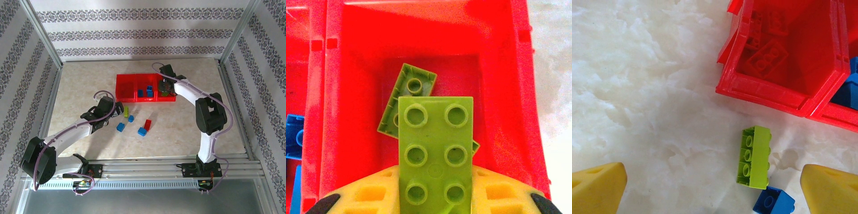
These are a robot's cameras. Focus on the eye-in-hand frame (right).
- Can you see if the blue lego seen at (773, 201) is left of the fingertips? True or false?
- False.
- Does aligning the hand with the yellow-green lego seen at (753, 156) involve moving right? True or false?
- True.
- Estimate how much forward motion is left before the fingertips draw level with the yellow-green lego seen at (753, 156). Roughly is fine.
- Around 3in.
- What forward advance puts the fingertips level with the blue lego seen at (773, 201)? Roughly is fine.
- Around 2in.
